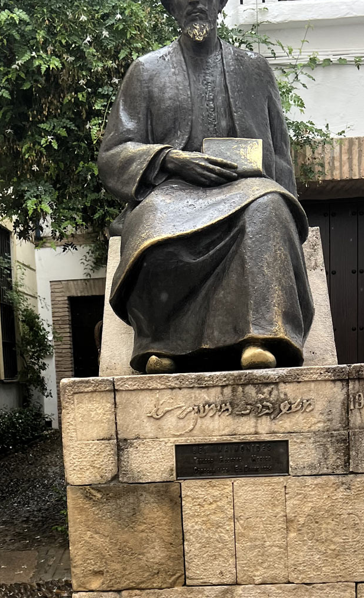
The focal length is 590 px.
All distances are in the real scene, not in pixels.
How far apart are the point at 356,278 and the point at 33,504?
3.66 m

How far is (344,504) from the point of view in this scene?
1.88 m

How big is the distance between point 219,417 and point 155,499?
0.35m

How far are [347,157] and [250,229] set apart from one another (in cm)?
265

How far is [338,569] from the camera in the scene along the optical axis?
1.88 meters

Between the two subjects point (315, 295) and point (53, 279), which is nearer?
point (315, 295)

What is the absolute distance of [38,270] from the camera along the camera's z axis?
10.1m

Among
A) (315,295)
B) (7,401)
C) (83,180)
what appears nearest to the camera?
(315,295)

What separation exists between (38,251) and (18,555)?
23.9ft

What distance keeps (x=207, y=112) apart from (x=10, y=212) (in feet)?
8.21

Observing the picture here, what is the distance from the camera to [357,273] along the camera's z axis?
5.09 m

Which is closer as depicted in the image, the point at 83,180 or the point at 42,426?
the point at 83,180

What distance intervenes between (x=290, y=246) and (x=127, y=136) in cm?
87

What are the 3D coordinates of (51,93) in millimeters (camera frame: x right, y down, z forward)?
(-877, -1372, 4067)

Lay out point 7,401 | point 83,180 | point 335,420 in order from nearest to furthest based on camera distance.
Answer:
1. point 335,420
2. point 83,180
3. point 7,401

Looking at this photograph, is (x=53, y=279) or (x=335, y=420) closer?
(x=335, y=420)

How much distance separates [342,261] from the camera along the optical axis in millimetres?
5097

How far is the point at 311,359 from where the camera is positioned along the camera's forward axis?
96.3 inches

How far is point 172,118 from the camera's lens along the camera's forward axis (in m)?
2.53

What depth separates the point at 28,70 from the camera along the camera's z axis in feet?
13.1

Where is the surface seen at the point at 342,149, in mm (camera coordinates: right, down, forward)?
(1189, -1103, 4394)

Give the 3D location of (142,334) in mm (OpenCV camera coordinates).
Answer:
(-150, 137, 2255)

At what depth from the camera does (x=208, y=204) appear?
7.13ft
